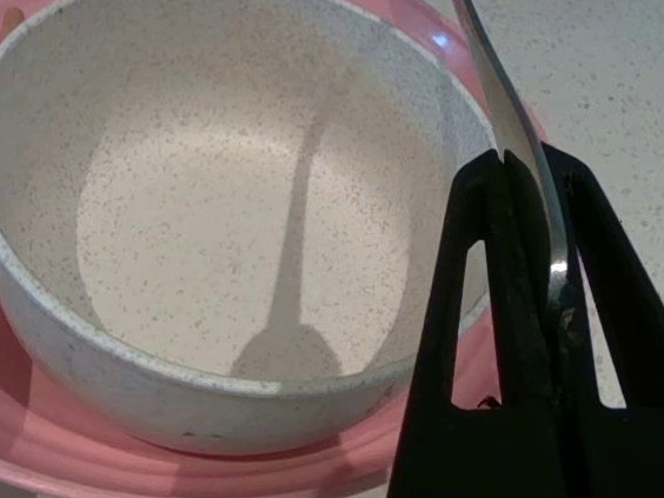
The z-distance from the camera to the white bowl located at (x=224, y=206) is 8.6 inches.
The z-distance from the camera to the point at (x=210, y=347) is 7.5 inches.
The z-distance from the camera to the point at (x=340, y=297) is 8.2 inches.
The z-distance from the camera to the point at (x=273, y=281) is 8.2 inches.
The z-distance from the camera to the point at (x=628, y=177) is 11.1 inches.
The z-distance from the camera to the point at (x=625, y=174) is 11.1 inches.
